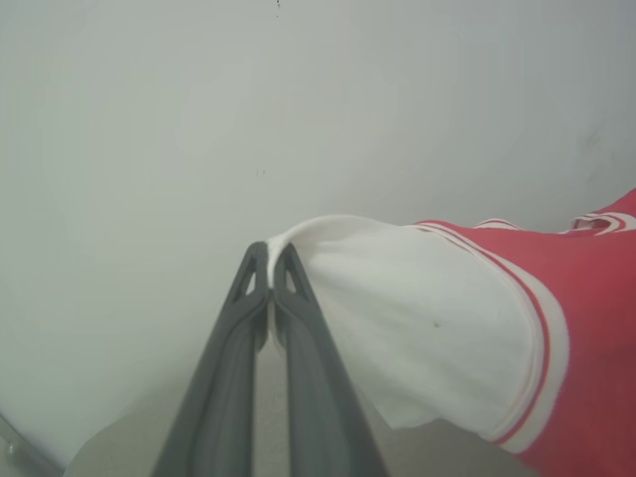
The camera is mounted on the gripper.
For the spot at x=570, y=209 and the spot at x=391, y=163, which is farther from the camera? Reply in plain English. That would be the spot at x=570, y=209.
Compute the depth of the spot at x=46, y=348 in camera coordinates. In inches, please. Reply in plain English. Estimated at 21.9 inches.
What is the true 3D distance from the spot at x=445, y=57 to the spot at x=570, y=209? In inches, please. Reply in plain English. 18.3 inches
